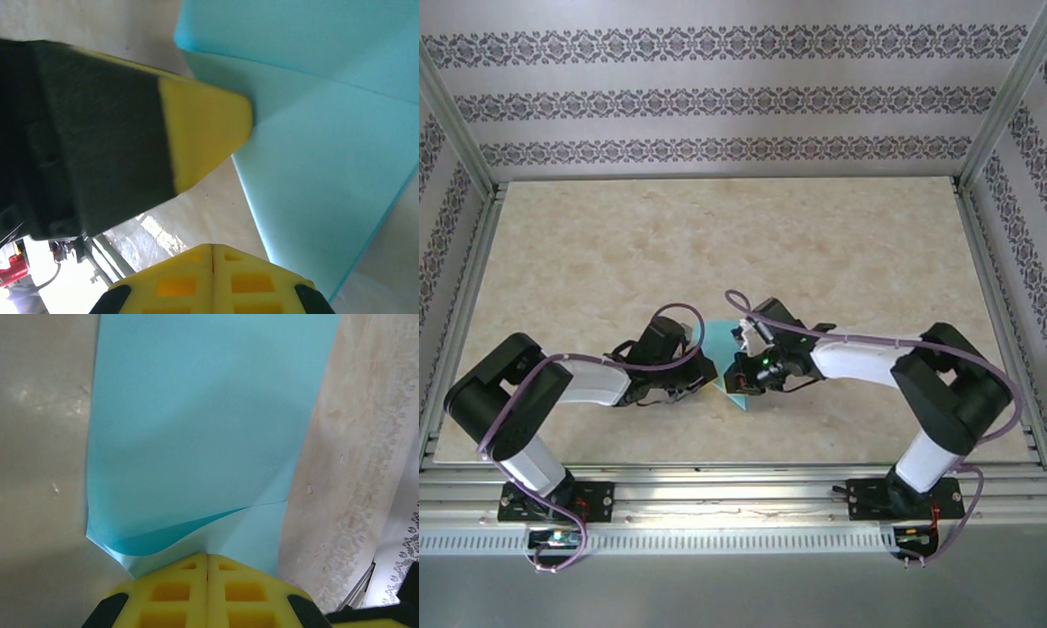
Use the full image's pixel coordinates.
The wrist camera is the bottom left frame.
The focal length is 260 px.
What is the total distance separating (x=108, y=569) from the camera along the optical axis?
0.216ft

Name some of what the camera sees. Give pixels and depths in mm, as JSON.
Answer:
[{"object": "table", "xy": [39, 445], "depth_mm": 47}]

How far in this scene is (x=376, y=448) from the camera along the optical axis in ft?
0.85

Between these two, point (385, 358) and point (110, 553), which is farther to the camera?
point (385, 358)

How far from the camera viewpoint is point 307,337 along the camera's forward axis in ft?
0.34

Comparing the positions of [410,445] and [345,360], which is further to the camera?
[410,445]

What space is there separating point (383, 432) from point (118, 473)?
0.983 ft

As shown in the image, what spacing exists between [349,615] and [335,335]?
5.04 inches

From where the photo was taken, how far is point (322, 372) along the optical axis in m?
0.12

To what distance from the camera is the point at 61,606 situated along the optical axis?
0.06m

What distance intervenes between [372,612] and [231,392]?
0.11 metres

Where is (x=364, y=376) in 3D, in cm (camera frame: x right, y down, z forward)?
(10.7, -6.5, 17.2)

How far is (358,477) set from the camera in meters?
0.24

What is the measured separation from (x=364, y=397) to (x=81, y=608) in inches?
8.25

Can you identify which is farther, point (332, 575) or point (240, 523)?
point (332, 575)

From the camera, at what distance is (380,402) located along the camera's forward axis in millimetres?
223

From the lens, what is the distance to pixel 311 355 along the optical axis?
10.9cm

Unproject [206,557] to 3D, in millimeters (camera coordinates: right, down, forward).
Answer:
(0, 28, 87)
